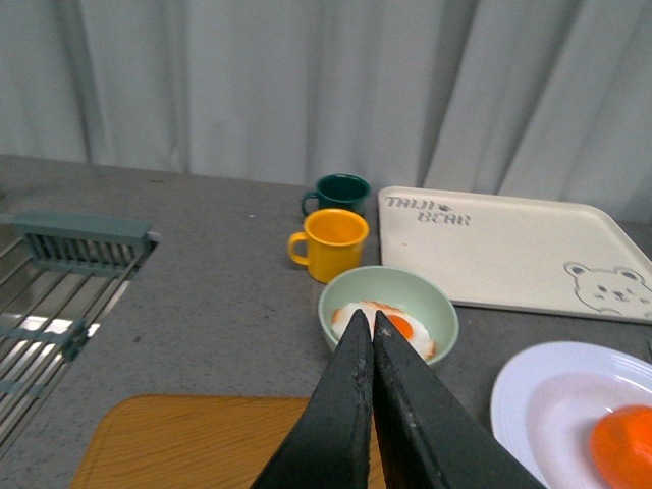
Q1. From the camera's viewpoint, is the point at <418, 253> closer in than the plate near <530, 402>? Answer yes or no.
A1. No.

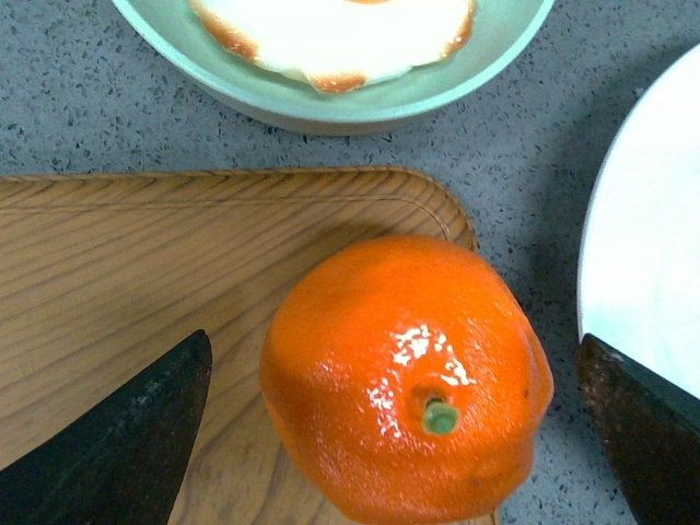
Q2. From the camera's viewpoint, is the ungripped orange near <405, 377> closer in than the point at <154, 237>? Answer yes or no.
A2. Yes.

